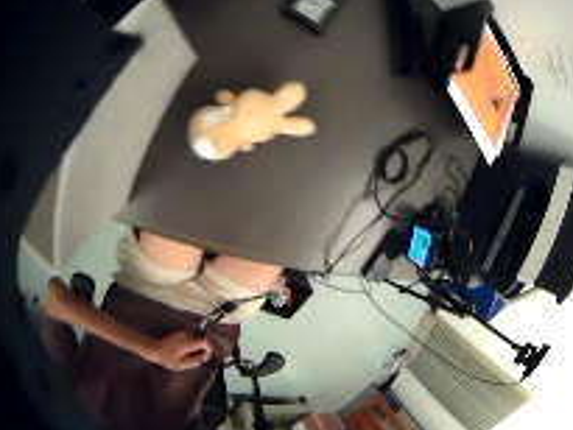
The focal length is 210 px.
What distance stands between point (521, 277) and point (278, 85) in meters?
0.981

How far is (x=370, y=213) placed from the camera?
0.455 meters

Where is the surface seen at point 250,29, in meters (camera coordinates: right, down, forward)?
(-0.079, -0.286, 0.261)

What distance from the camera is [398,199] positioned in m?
0.458

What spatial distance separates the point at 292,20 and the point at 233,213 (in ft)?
1.147

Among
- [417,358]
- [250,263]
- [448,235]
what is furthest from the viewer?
[417,358]

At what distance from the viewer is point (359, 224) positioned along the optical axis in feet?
1.513

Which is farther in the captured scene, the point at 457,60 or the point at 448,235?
the point at 448,235

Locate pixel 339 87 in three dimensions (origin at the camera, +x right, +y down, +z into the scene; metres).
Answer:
(0.086, -0.227, 0.326)

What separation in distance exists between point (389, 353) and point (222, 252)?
288.9 cm

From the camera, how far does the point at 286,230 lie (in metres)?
0.426

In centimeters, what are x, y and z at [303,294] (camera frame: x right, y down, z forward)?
(8.5, 48.9, 128.5)

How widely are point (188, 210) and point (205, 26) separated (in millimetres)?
302

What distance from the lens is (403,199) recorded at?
46.1 centimetres

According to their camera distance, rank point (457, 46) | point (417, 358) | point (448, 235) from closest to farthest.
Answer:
point (457, 46) < point (448, 235) < point (417, 358)

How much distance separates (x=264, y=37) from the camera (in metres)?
0.271

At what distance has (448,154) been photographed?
43.8 cm

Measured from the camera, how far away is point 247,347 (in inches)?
65.79

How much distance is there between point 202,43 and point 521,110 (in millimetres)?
777

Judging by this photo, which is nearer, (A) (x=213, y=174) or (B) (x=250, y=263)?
(A) (x=213, y=174)

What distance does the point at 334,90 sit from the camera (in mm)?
327

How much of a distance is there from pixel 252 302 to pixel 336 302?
120.9cm
